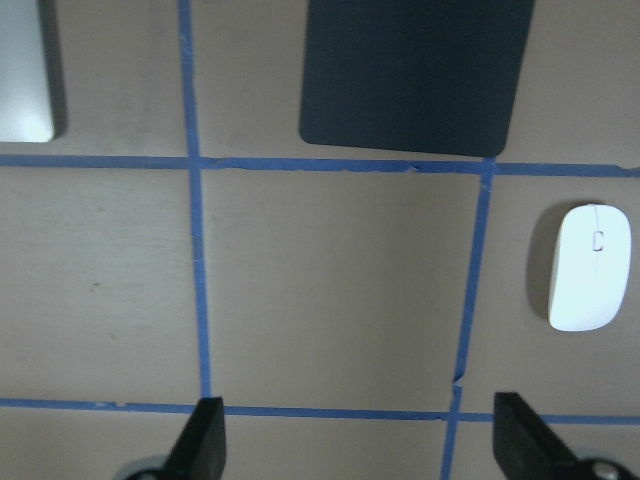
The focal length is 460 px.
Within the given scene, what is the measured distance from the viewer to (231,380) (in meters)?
0.396

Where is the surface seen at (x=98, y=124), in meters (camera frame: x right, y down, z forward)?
(-0.162, -0.080, 0.329)

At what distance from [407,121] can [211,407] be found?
252mm

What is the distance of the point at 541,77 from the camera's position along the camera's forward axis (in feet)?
1.051

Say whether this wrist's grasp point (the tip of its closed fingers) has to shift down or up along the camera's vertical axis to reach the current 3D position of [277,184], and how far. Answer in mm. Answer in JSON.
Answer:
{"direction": "up", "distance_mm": 99}

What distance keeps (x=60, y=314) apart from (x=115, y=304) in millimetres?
48

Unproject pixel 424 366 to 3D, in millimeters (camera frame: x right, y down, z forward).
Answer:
(84, 111, 394)

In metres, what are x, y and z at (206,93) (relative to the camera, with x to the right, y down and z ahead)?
(-0.084, -0.101, 0.324)

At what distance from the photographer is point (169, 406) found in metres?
0.405

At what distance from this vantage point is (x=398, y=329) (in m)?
0.383

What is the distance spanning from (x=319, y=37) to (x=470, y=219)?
172mm

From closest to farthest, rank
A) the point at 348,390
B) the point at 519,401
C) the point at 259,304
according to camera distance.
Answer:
1. the point at 519,401
2. the point at 259,304
3. the point at 348,390

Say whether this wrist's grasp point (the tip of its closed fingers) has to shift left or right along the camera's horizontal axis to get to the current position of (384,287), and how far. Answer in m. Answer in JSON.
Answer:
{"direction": "right", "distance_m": 0.036}

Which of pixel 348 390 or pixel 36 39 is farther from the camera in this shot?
pixel 348 390

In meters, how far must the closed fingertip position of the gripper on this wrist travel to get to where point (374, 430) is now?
0.281

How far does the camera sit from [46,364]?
0.391 meters

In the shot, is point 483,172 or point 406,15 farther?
point 483,172

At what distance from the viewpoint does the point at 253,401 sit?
40.3cm

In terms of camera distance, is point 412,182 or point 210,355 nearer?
point 412,182

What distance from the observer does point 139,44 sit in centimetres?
31.2

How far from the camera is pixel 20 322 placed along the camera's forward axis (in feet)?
1.243

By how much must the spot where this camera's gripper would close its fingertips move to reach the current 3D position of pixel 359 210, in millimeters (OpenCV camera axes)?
(14, -80, 190)

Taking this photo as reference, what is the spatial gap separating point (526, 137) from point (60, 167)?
0.341 metres

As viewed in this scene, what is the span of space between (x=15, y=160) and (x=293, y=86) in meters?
0.212

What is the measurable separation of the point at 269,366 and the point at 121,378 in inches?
5.03

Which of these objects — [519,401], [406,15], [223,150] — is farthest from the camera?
[223,150]

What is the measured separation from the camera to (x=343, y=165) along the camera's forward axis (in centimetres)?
34.0
